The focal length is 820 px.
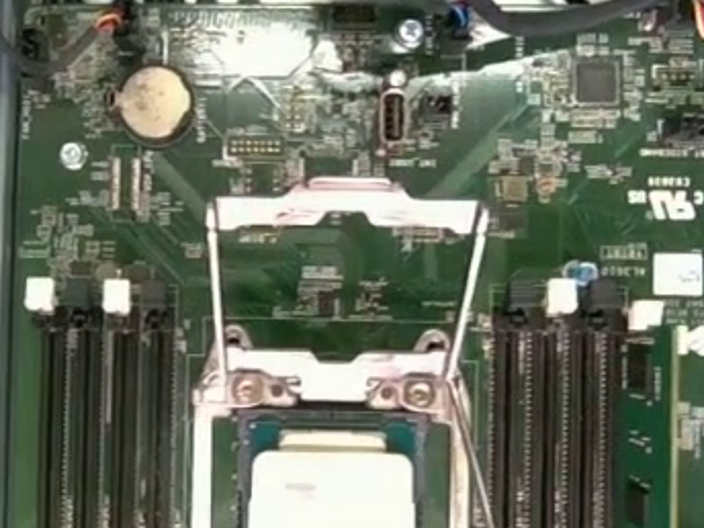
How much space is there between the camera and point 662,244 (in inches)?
9.26

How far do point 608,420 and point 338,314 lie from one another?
77 millimetres

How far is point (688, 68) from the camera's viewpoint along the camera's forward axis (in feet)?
0.78

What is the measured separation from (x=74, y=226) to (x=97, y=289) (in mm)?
19

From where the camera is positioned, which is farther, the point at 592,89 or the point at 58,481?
the point at 592,89

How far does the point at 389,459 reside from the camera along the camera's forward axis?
0.712ft

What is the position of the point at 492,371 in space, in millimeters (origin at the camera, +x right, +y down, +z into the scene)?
(38, 29, 228)

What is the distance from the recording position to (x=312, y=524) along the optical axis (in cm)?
21.4

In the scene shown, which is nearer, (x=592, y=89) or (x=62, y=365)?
(x=62, y=365)

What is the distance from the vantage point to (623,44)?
238 millimetres

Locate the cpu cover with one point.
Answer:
(344, 207)

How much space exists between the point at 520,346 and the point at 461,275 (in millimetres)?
25

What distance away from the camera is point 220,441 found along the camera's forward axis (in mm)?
220

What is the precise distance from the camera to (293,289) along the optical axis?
226mm

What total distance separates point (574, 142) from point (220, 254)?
0.10 meters

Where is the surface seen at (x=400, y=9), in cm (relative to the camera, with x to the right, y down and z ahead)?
(1.3, -7.2, 23.3)

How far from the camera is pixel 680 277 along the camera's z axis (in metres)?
0.23
